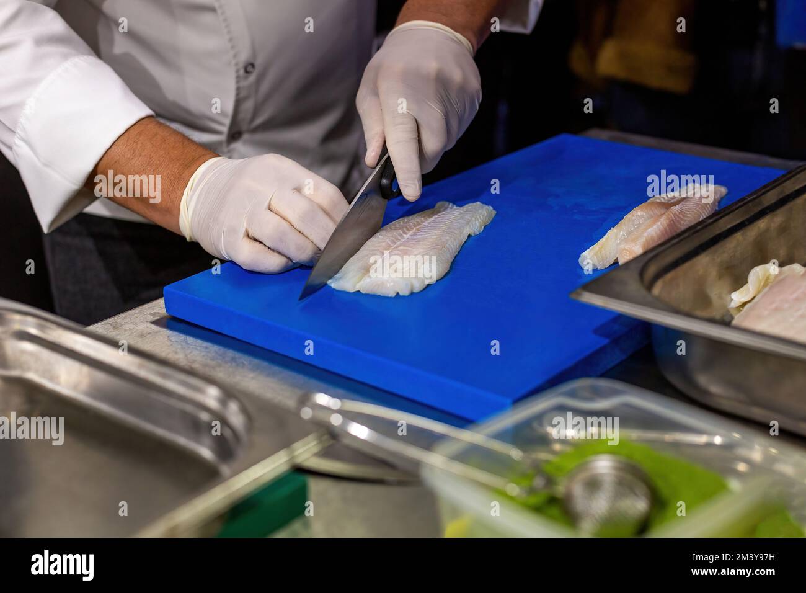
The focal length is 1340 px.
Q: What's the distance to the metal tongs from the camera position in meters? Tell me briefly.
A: I'd say 0.89 m.
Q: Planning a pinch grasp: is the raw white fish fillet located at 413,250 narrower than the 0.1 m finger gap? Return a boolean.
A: true
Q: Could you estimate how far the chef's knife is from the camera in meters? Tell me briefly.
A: 1.30 m, roughly.
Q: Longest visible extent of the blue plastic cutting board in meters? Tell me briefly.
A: 0.56 m.
